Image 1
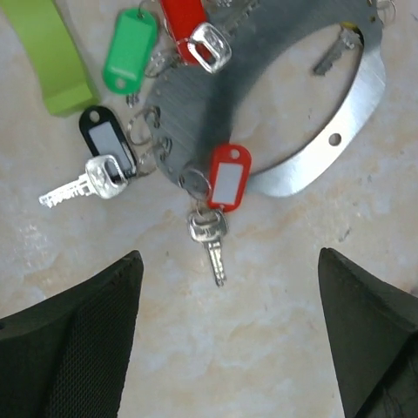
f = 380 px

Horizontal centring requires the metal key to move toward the left.
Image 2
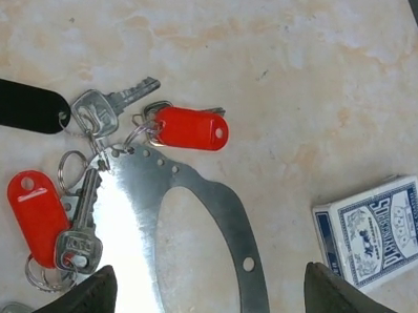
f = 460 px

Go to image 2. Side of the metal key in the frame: left.
